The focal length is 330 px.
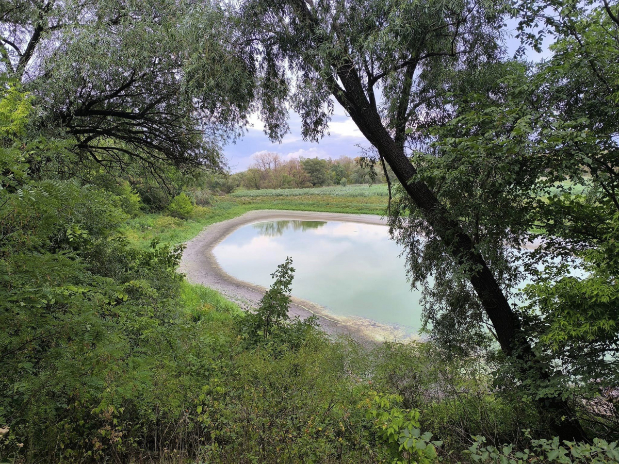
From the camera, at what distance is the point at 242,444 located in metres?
2.22

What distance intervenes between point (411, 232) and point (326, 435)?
3.96 m

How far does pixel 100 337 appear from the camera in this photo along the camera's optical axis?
2066 millimetres

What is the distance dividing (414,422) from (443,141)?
3.03 meters

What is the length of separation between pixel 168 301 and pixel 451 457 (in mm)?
3812

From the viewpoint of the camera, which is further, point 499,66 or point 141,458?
point 499,66

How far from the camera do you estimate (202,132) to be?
271 inches

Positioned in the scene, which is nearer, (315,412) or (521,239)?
(315,412)

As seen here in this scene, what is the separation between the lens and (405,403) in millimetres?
3781

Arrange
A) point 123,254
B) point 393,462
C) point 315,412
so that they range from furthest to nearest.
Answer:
point 123,254 → point 315,412 → point 393,462

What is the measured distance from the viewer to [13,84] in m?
3.83

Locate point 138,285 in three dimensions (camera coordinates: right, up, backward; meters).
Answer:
(-2.11, -0.66, -4.11)

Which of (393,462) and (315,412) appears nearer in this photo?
(393,462)

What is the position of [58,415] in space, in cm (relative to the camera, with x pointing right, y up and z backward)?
(-170, -125, -226)

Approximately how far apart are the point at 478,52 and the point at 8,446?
6.69 metres

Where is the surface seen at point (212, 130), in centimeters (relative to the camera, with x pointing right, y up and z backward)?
(-202, 213, -698)

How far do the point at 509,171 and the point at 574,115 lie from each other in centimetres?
100

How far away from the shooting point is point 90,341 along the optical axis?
2.04m

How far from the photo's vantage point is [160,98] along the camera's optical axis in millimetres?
6227

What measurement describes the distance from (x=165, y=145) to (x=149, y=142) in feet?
1.02

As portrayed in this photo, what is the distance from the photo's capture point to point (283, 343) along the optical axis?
4680 millimetres

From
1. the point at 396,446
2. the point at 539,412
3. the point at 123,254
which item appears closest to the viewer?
the point at 396,446

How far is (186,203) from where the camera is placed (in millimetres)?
22359
